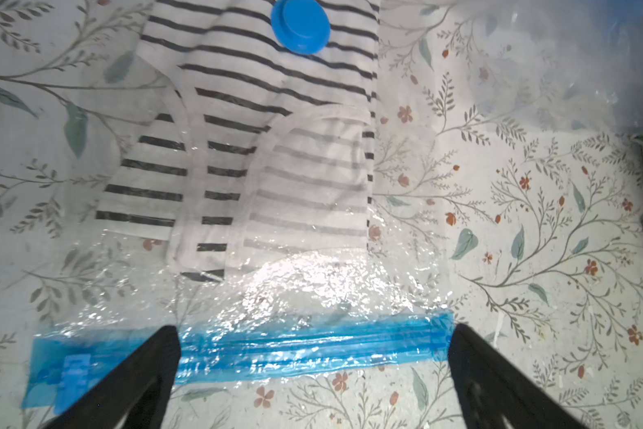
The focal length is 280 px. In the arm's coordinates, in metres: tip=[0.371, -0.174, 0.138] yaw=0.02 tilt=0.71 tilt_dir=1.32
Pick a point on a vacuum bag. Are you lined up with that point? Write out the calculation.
Vacuum bag: pixel (323, 290)
Going straight down, the gripper lands at: (278, 288)
Error right in the picture ≈ 0.036 m
Error up in the picture ≈ -0.003 m
Picture right, in the arm's axes = (cos(yaw), sin(yaw)) = (cos(0.02), sin(0.02)) = (1.000, 0.020)
Picture up, in the arm's axes = (-sin(yaw), cos(yaw)) = (-0.020, 1.000)
Move = error right * picture right + error up * picture up = 0.036 * (1.000, 0.020) + (-0.003) * (-0.020, 1.000) = (0.036, -0.002) m
New position = tip + move = (0.371, -0.174) + (0.036, -0.002) = (0.407, -0.176) m
Distance to move = sqrt(0.036^2 + (-0.002)^2) = 0.036 m
Lined up (within 0.02 m)? 0.036 >= 0.02, so no
